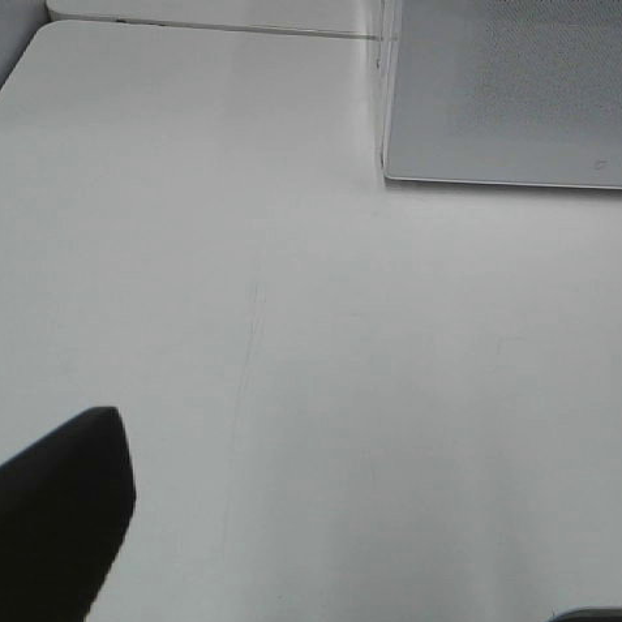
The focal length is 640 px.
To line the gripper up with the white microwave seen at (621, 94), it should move 17.8cm to the right and 3.4cm up.
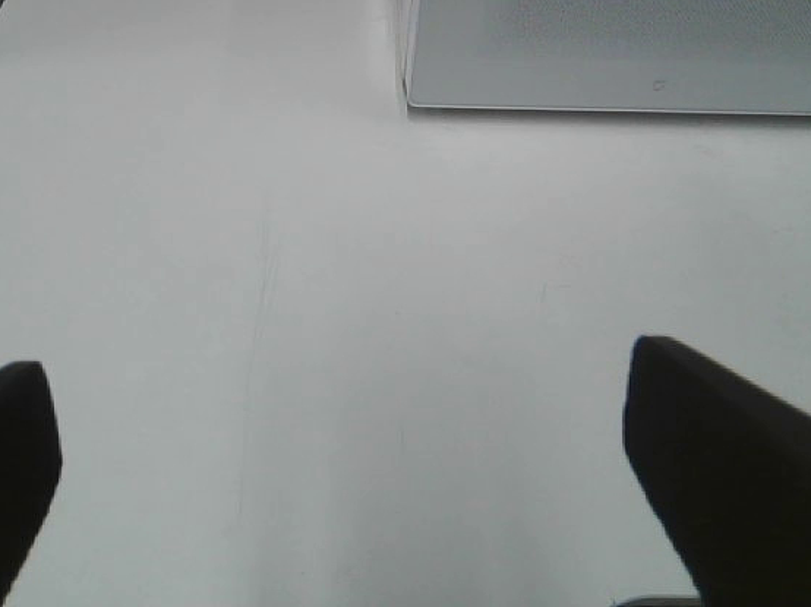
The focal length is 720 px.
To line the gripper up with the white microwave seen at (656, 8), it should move 20.6cm to the right and 3.6cm up.
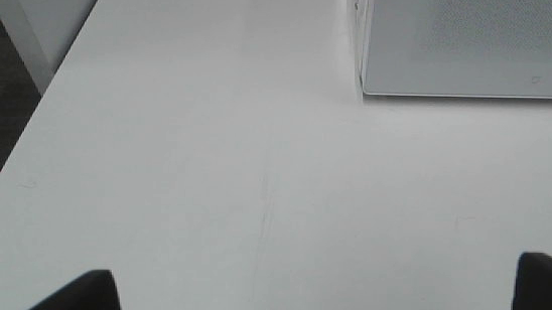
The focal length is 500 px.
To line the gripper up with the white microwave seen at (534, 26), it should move 20.6cm to the right and 3.6cm up.
